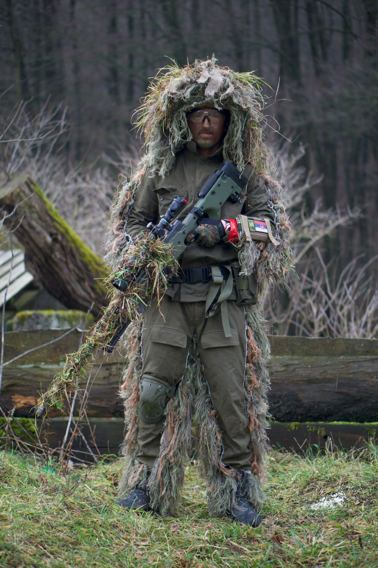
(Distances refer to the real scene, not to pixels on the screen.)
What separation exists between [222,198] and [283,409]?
2764mm

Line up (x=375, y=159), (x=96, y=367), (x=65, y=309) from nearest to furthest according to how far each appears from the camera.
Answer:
(x=96, y=367) → (x=65, y=309) → (x=375, y=159)

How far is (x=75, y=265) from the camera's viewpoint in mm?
12312

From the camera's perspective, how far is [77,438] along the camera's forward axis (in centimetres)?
833

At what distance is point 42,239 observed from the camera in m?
11.6

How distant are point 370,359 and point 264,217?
7.99 ft

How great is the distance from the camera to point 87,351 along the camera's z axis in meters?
5.97

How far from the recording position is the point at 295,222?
19328 millimetres

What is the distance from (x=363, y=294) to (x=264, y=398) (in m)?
14.8

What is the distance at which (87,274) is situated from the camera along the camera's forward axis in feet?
41.0

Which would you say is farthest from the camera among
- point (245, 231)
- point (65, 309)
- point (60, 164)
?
point (60, 164)

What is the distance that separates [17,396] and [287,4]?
1874cm

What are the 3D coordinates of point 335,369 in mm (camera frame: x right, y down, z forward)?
(1255, 731, 8336)

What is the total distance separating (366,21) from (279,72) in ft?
17.2

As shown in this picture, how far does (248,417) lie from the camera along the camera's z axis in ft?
20.9

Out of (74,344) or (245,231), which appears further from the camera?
(74,344)

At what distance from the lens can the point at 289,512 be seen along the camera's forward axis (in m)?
6.42

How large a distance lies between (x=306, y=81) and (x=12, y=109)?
7653 millimetres

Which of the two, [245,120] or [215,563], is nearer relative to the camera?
[215,563]

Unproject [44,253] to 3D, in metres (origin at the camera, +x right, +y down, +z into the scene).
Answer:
(-1.78, -0.37, 11.98)

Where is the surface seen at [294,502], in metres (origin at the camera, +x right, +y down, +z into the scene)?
(0.73, 1.51, 6.72)

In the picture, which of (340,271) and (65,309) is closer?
(65,309)

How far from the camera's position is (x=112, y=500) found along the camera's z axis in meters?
6.30
